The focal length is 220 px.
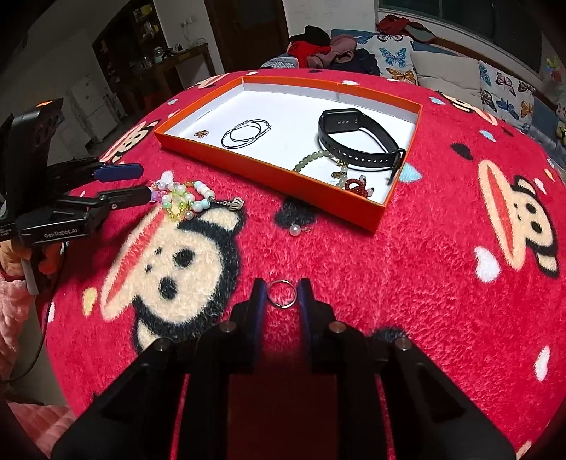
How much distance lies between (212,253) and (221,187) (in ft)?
0.228

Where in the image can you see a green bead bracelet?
(310, 158)

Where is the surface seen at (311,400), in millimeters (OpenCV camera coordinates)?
(15, 90, 89)

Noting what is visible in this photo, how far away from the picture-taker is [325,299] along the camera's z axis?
12.4cm

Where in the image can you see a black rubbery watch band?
(357,142)

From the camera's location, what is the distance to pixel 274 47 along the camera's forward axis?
5.344ft

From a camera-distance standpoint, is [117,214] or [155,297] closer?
[155,297]

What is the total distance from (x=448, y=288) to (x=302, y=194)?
0.125m

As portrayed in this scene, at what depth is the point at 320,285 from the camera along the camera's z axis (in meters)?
0.130

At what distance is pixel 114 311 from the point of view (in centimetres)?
13.2

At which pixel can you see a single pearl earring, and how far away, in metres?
[296, 230], 0.150 metres

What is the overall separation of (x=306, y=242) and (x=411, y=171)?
4.99 inches

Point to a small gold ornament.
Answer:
(202,133)

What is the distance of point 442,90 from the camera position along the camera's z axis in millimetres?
946

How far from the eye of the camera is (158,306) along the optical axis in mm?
131

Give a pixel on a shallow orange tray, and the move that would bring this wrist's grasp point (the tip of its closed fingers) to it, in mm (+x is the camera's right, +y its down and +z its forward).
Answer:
(269, 170), offset (-12, -81, 26)

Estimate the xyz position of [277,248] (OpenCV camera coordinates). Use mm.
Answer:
(-4, 12, 147)

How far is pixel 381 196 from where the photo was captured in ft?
0.517

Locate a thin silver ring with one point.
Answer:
(281, 294)

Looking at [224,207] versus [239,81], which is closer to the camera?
[224,207]

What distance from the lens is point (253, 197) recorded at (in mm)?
177

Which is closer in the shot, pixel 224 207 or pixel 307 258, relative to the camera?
pixel 307 258

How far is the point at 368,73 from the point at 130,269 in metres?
1.445
